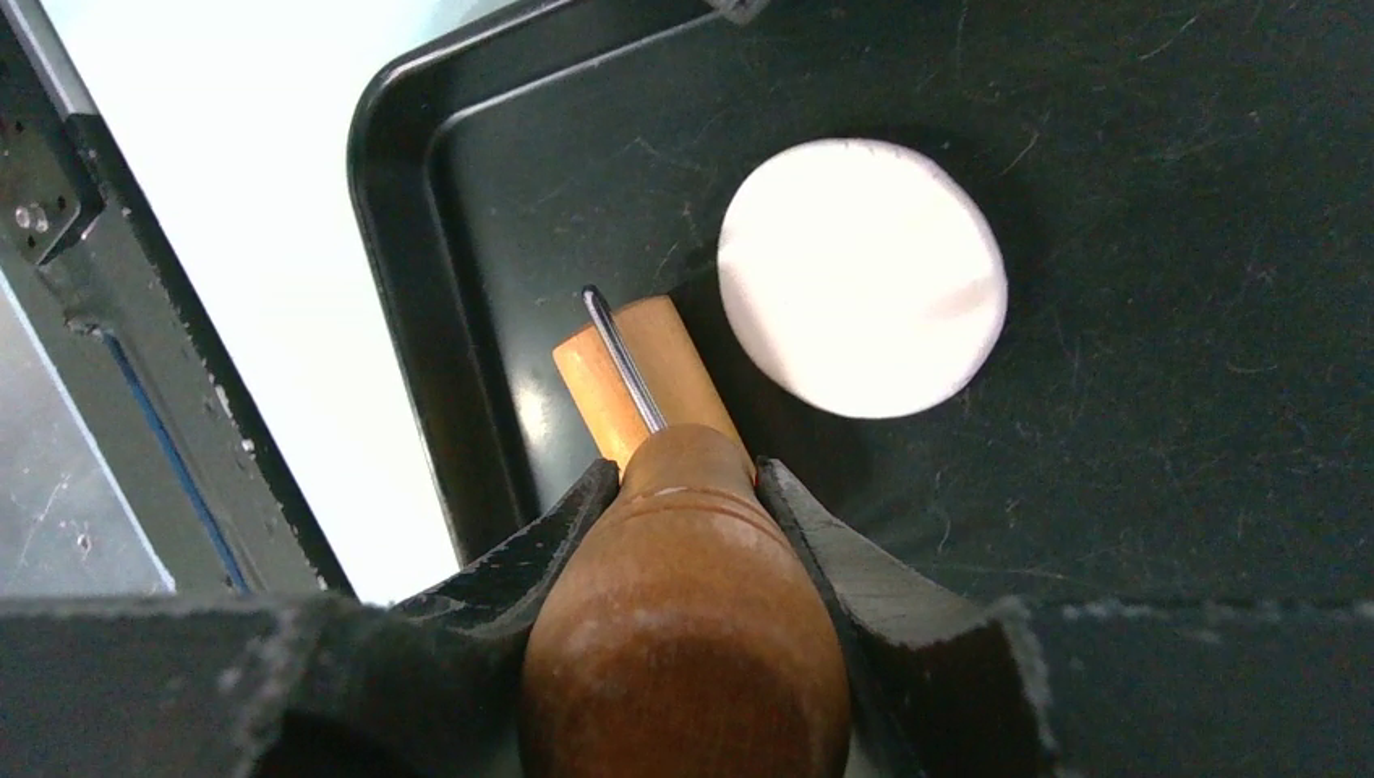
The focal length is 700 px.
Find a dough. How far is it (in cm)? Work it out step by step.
Location: (862, 276)
Edges: (720, 279), (1007, 279)
Span in pixels = 1007 - 720 = 287 px
True span ~ 8.0 cm
Depth = focal length * true span / span in pixels = 700 * 8.0 / 287 = 19.5 cm
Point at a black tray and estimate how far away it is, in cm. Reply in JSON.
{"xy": [1167, 407], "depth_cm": 17.9}
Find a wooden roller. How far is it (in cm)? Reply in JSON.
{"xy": [637, 378], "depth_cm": 18.0}
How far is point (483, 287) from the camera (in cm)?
25.7
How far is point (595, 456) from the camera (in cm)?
25.6
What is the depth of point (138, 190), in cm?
33.0
